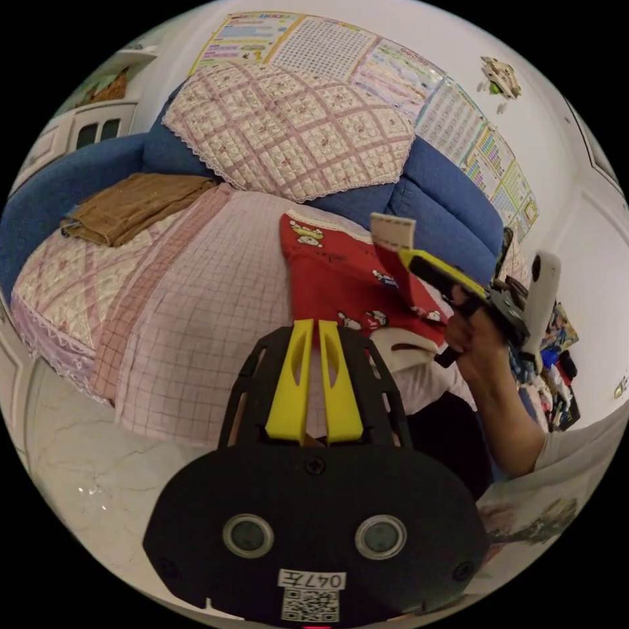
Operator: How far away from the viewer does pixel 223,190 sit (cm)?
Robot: 58.5 cm.
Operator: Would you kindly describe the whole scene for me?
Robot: A blue sofa draped with pink and cream covers stands against a white wall with colourful printed charts. A red garment with cartoon figures and a folded brown cloth lie on the seat. A black and yellow gripper is in the foreground, and a person's hand holds a similar device on the right.
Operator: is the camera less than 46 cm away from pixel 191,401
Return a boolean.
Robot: True
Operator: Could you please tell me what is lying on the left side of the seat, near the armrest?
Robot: It is a folded brown piece of cloth that looks like a garment.
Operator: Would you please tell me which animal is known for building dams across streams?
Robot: The beaver
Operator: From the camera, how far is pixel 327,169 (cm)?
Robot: 67.0 cm.
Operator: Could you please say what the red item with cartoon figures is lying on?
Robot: It is lying on the pink checked cover spread over the sofa seat.
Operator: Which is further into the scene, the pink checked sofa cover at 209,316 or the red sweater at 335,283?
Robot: The red sweater.
